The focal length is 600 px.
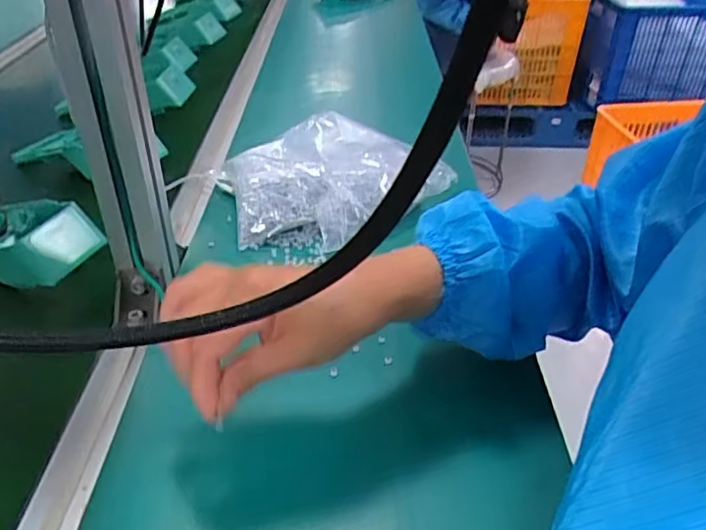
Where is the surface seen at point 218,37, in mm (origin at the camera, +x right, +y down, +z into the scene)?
(-248, -418, 1100)

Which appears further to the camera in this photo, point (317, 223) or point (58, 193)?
point (58, 193)

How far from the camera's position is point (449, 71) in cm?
179.6

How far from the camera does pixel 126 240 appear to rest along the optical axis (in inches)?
18.96

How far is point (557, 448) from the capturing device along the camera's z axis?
38.7 centimetres

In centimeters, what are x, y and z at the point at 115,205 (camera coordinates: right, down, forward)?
(-18.7, -4.7, 46.7)

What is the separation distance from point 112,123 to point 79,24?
0.241ft

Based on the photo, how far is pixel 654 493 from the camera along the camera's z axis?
230 mm

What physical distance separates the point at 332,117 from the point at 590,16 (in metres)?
1.87

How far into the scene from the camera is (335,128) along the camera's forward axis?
26.33 inches

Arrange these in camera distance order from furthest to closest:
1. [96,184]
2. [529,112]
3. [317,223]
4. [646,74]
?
[529,112] > [646,74] > [317,223] > [96,184]

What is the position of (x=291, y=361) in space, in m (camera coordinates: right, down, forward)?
(-0.036, 0.056, 0.348)

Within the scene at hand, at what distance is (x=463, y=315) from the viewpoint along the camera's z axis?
396mm

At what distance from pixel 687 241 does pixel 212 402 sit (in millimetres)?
248

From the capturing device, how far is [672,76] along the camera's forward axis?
7.169ft

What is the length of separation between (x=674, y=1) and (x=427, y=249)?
2347mm

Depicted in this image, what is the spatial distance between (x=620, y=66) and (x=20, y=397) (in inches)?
89.41

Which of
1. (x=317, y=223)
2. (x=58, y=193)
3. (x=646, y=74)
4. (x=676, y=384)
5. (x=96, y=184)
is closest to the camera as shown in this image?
(x=676, y=384)

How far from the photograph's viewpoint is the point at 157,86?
2.647 ft

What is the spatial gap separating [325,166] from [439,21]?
1.30m

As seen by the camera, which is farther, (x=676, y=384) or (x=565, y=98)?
(x=565, y=98)

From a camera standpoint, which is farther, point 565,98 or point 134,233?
point 565,98

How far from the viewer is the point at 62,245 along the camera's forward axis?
526 mm
